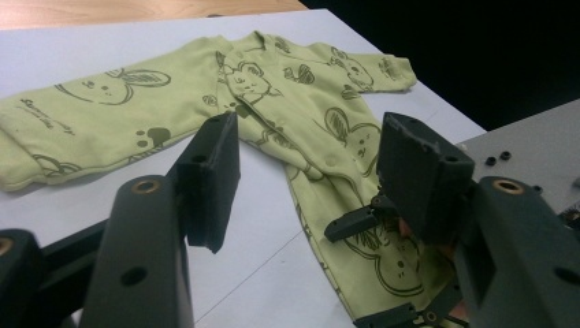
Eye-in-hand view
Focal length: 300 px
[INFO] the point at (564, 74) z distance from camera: 58 centimetres.
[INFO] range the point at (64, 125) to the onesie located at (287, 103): 21 centimetres.
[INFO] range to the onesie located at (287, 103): 34 centimetres.
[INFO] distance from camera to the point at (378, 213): 23 centimetres.
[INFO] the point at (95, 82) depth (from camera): 26 centimetres.
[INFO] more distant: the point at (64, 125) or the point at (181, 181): The point at (64, 125).
